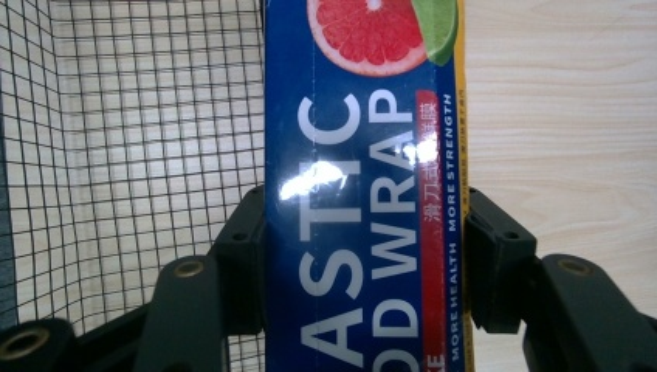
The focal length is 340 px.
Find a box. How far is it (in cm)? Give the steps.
Position in the image: (366, 158)
Edge pixels: (267, 185), (465, 185)
Span in pixels = 465 - 267 = 198 px
True span ≈ 4.7 cm
Distance from the camera = focal length · true span / span in pixels = 340 · 4.7 / 198 = 8.1 cm
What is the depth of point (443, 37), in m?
0.08
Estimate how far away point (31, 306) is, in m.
0.23
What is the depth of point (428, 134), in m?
0.08
